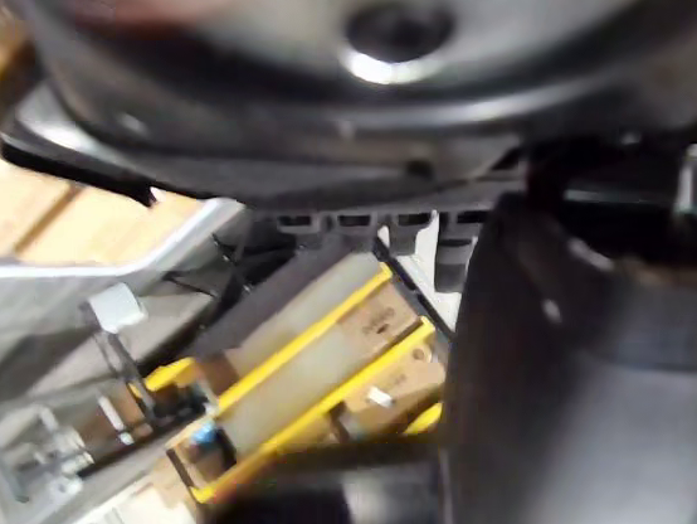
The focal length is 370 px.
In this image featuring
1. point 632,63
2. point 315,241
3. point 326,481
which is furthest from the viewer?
point 315,241

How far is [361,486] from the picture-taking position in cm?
6.3

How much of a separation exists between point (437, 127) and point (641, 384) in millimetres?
38

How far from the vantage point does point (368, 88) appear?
47mm

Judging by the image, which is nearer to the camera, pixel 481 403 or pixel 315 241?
pixel 481 403

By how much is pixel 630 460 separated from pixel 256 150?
6.1 centimetres

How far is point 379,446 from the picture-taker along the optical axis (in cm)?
7.0

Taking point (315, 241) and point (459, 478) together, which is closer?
point (459, 478)

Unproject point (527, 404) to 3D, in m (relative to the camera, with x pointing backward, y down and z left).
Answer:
(-0.047, 0.019, -0.024)

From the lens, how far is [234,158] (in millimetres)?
58

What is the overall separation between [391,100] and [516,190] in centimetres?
2.1

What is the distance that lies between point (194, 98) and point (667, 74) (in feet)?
0.184

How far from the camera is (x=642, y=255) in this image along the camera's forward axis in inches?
1.69

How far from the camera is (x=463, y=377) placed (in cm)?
5.9

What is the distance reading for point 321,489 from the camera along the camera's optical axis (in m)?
0.063

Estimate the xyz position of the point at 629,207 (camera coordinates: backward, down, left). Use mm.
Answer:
(-45, -7, -35)

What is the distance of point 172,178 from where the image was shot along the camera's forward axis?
6.8cm

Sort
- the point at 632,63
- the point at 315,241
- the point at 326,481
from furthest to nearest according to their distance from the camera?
the point at 315,241 > the point at 326,481 > the point at 632,63

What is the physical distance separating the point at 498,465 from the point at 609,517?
0.045 ft

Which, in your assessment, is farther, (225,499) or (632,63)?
(225,499)

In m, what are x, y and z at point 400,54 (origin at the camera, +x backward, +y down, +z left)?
(-0.045, -0.024, -0.006)

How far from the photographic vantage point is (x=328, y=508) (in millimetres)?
61

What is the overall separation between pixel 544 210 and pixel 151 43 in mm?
52
